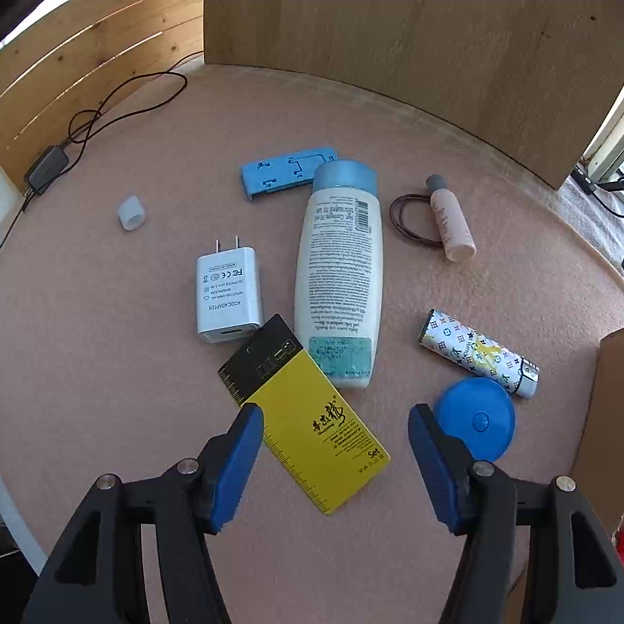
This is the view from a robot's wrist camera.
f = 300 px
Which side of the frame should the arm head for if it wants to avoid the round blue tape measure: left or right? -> left
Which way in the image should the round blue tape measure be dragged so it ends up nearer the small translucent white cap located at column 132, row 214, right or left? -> left
